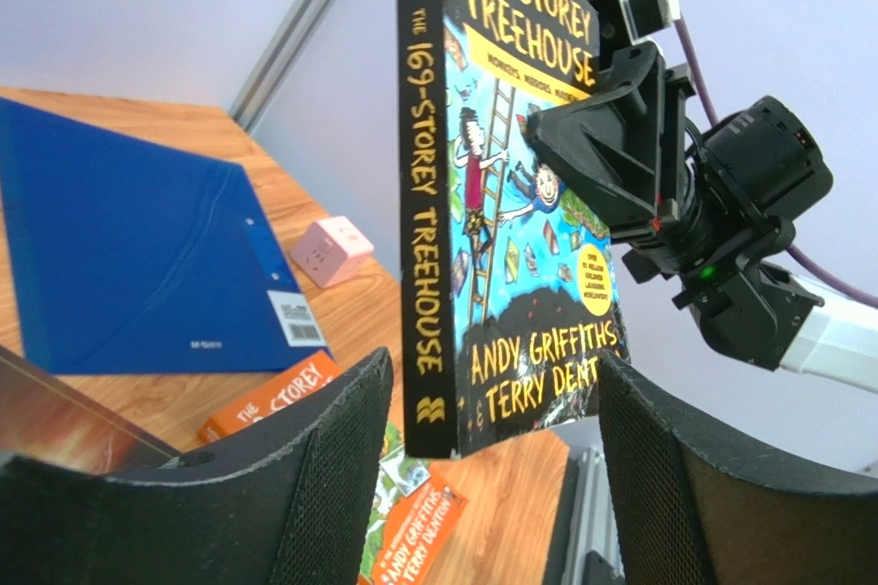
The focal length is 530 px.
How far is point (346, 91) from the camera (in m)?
0.740
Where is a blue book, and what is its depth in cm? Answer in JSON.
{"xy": [157, 291], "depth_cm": 44.2}
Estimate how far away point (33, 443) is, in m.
0.296
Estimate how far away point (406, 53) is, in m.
0.164
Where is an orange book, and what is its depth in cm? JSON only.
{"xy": [315, 370], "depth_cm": 47.1}
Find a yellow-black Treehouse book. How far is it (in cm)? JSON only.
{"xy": [510, 315], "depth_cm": 17.2}
